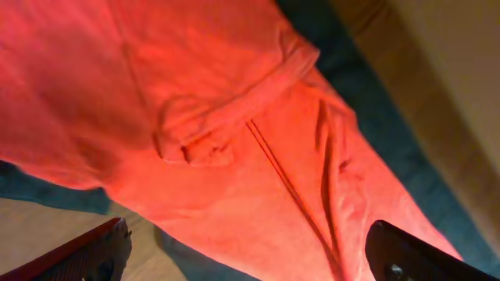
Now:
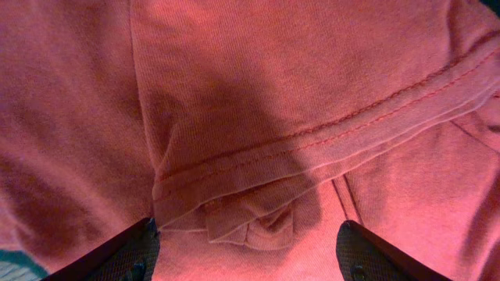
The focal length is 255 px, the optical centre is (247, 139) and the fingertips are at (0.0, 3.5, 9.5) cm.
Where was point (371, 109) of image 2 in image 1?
[254, 86]
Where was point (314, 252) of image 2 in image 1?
[246, 164]
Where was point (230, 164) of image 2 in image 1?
[195, 123]
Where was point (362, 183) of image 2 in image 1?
[259, 122]
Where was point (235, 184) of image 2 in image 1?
[200, 132]
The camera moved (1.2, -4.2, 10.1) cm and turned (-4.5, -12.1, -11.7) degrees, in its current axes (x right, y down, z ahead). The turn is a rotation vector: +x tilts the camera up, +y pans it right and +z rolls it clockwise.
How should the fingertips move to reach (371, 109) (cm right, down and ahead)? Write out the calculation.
Same point in image 1: (254, 86)
Lens distortion: small
Without the rotation = (254, 86) rotated by (4.5, 12.1, 11.7) degrees = (323, 71)
Disparity in x = 323 - 371 = -48 px
Pixels from centre = 323 - 247 = 76 px
Depth = (focal length * move right - pixels from centre * move ahead) / disparity = (255 * 1.2 - 76 * 10.1) / (-48) = (306 - 767.6) / (-48) = -461.6 / (-48) = 9.6 cm
Right of the camera = (x - centre x) * depth / focal length = (371 - 247) * 9.6 / 255 = 4.7 cm
Down from the camera = (y - centre y) * depth / focal length = (109 - 139) * 9.6 / 255 = -1.1 cm
Offset = (right, down, depth) - fingertips = (4.7, -1.1, 9.6) - (0.0, 3.5, 9.5) = (4.7, -4.6, 0.1) cm
Between the fingers? no
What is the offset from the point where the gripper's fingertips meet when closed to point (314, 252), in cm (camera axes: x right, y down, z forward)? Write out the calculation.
Same point in image 1: (246, 164)
Lens distortion: small
Without the rotation = (246, 164) rotated by (4.5, 12.1, 11.7) degrees = (297, 149)
Disparity in y = 149 - 252 = -103 px
Pixels from centre = 149 - 139 = 10 px
Depth = (focal length * move down - pixels from centre * move ahead) / disparity = (255 * (-4.2) - 10 * 10.1) / (-103) = (-1071 - 101) / (-103) = -1172 / (-103) = 11.4 cm
Right of the camera = (x - centre x) * depth / focal length = (314 - 247) * 11.4 / 255 = 3.0 cm
Down from the camera = (y - centre y) * depth / focal length = (252 - 139) * 11.4 / 255 = 5.1 cm
Offset = (right, down, depth) - fingertips = (3.0, 5.1, 11.4) - (0.0, 3.5, 9.5) = (3.0, 1.6, 1.9) cm
Between the fingers? no
